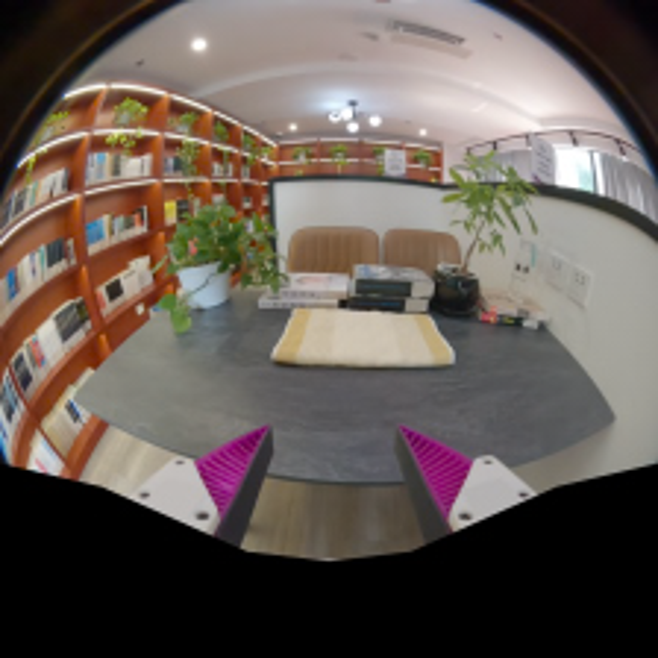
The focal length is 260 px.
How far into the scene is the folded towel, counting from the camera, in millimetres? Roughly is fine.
516
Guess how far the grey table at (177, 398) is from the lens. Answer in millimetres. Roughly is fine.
373
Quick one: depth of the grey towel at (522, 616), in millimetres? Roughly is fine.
no grey towel visible
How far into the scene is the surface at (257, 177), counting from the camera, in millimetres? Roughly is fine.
3518
